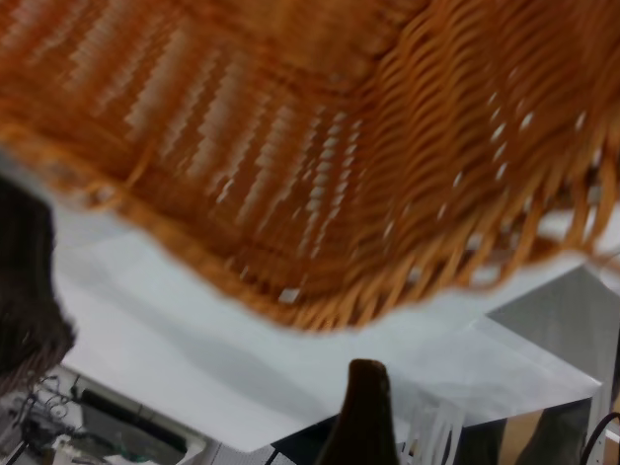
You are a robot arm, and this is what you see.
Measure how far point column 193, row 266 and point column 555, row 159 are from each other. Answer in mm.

123 mm

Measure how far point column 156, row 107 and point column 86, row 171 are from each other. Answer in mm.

39 mm

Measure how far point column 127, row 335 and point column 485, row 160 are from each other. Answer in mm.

564 mm

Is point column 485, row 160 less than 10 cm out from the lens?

No

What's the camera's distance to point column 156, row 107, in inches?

8.9 in

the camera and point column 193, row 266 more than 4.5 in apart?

Yes

